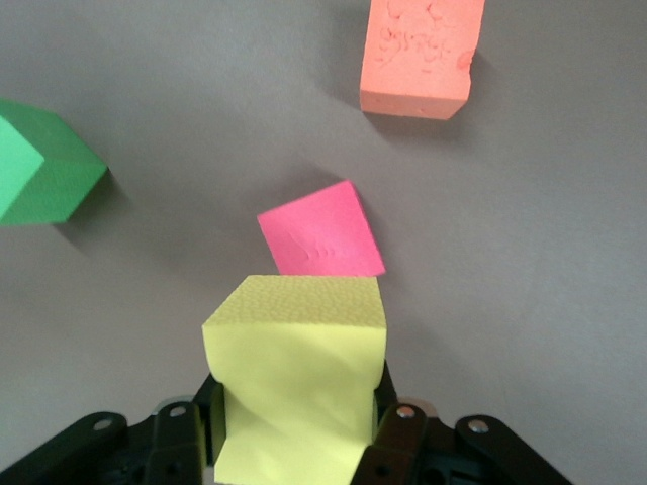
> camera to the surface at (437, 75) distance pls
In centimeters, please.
Around 22.0 centimeters.
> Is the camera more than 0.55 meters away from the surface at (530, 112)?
No.
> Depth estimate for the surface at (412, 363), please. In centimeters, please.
Around 30.3 centimeters.
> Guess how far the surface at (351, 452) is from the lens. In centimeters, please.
Around 13.7 centimeters.
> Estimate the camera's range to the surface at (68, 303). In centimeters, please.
Around 32.3 centimeters.
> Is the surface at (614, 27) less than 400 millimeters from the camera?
Yes.
